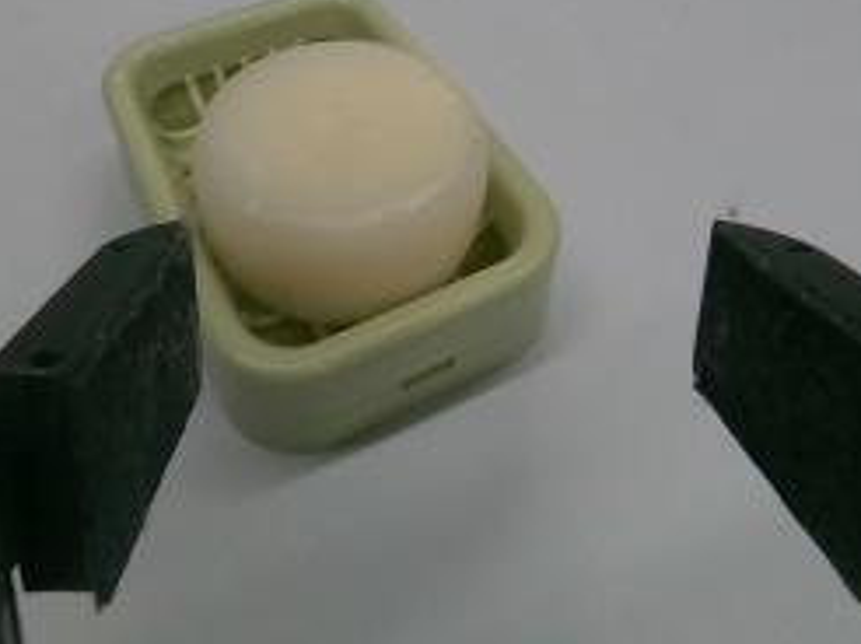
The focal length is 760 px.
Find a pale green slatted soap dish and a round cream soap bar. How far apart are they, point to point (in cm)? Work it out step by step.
Pale green slatted soap dish: at (362, 372), depth ~ 15.8 cm
Round cream soap bar: at (344, 180), depth ~ 15.7 cm
Gap in the image plane ~ 4.0 cm
Depth gap = 15.8 - 15.7 = 0.1 cm
Distance = sqrt(gap in the image plane**2 + depth gap**2) = sqrt(4.0**2 + 0.1**2) = 4.0 cm
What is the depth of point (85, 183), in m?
0.225
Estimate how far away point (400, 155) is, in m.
0.162
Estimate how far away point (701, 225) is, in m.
0.212
